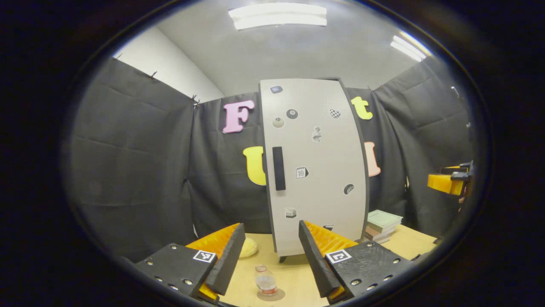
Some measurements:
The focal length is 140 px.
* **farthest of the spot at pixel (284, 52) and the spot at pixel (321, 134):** The spot at pixel (284, 52).
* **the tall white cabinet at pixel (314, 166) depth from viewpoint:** 445 millimetres.
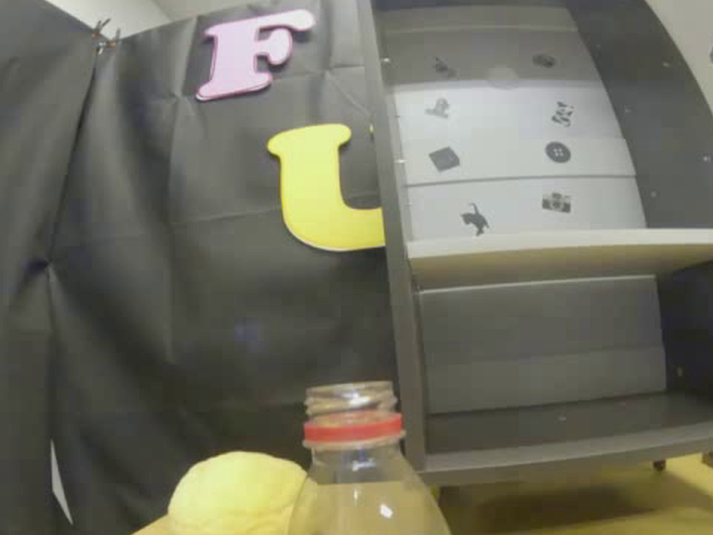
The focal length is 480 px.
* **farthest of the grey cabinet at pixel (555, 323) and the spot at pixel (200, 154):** The spot at pixel (200, 154).
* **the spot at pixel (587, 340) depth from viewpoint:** 603 millimetres.
